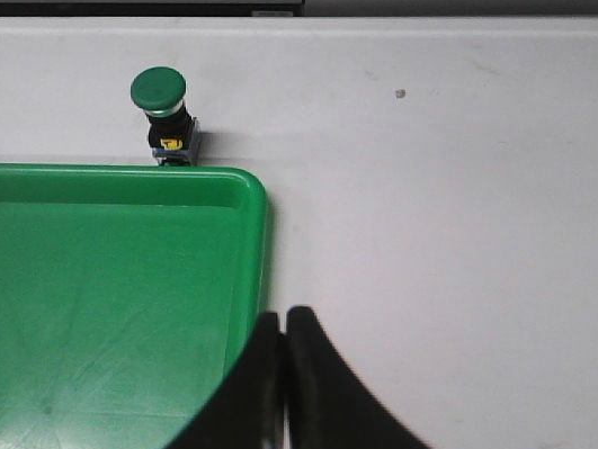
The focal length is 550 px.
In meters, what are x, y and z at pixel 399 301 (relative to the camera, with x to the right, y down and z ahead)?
(0.067, 0.051, 0.378)

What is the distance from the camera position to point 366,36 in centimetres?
49.9

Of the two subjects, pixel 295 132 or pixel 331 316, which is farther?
pixel 295 132

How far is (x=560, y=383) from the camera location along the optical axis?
35.1 centimetres

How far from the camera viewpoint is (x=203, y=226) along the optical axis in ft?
1.329

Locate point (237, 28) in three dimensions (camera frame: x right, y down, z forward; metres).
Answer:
(-0.058, -0.182, 0.508)

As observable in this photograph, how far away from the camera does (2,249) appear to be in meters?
0.398

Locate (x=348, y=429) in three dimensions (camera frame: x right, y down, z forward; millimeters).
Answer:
(6, 26, 72)

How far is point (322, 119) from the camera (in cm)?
45.4

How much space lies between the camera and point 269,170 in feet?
1.410

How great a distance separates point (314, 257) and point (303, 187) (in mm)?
59

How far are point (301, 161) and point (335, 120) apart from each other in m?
0.049

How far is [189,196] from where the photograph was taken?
40.7 cm

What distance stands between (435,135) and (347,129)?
2.74 inches

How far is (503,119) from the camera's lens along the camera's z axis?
0.451 metres

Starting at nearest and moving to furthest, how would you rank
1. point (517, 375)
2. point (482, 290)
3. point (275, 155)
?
1. point (517, 375)
2. point (482, 290)
3. point (275, 155)

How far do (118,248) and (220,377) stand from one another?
12.2 centimetres

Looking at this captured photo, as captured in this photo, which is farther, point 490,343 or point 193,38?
point 193,38

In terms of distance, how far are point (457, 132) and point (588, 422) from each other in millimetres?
222

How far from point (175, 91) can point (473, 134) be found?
0.771 feet

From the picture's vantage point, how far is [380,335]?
1.201ft

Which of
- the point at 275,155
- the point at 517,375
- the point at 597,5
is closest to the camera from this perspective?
the point at 517,375

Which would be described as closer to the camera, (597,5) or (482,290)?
(482,290)
